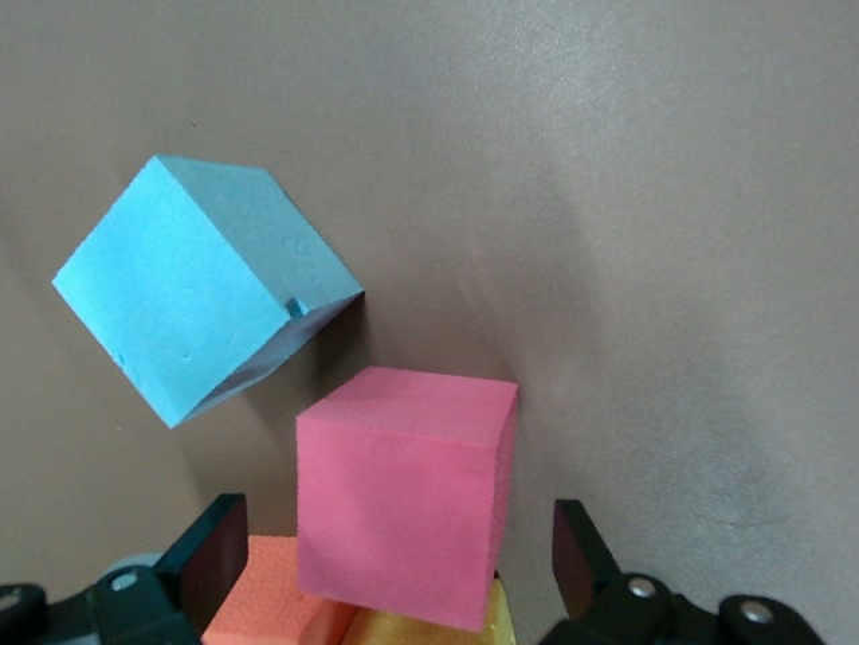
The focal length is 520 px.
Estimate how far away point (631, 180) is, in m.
0.172
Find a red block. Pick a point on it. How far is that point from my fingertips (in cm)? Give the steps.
Where the fingertips would meet: at (401, 525), depth ≈ 16.4 cm
Red block: at (404, 492), depth ≈ 14.9 cm
Ahead = object depth − fingertip depth = 14.9 − 16.4 = -1.5 cm
Right of the fingertips ≈ 0.2 cm
Down from the fingertips ≈ -1.5 cm
Total distance = √(ahead² + right² + down²) = √((-1.5)² + 0.2² + (-1.5)²) = 2.1 cm
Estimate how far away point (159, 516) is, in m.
0.252
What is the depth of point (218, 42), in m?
0.196
